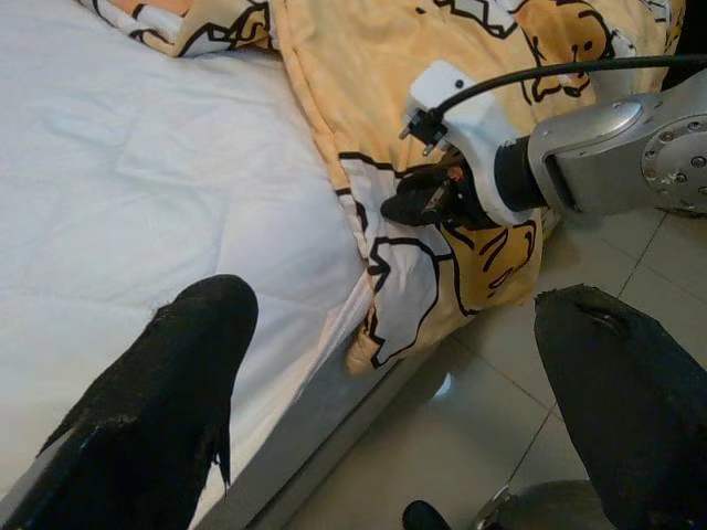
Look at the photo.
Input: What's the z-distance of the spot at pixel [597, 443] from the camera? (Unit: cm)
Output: 7.6
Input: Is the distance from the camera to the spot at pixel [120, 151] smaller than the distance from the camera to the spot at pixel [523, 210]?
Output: No
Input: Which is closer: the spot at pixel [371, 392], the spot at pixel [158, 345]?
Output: spot at pixel [158, 345]
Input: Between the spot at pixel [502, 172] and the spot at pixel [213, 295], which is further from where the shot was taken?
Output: spot at pixel [502, 172]
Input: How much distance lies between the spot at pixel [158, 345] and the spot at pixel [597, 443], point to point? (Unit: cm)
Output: 7.4
